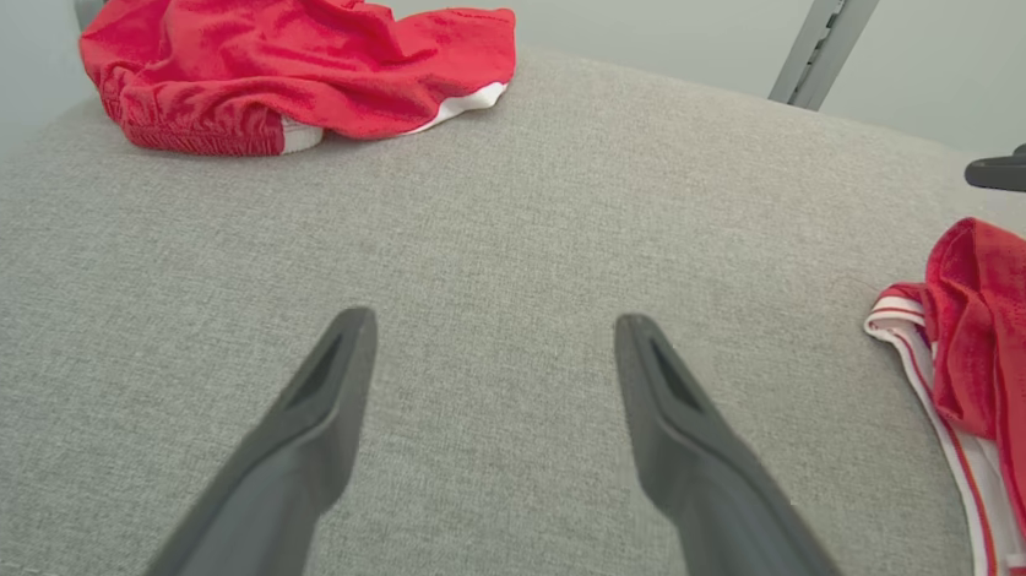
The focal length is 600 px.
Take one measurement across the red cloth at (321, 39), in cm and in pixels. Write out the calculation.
Actual size ≈ 27.2 cm
Edge pixels: (80, 39), (513, 39)
Apparent size = 513 - 80 = 433 px
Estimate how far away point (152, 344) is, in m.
0.222
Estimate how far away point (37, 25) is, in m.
0.687
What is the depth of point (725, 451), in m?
0.074
